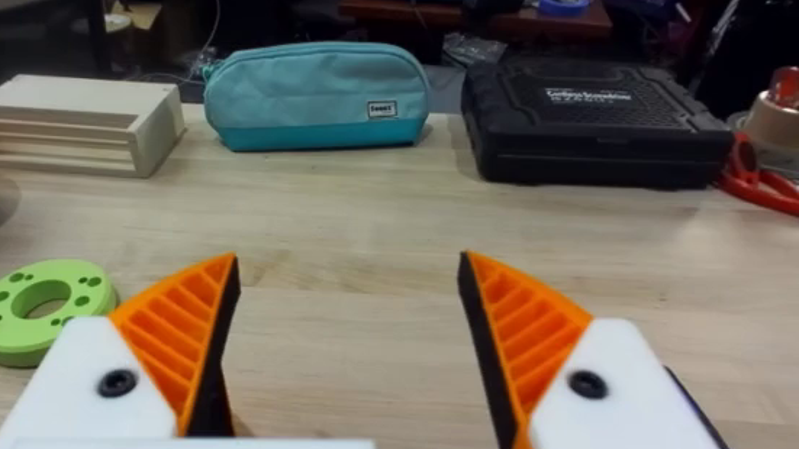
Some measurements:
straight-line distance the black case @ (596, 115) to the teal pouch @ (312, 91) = 27.8 centimeters.
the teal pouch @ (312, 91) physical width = 10.7 centimeters.
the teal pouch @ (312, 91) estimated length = 23.9 centimeters.
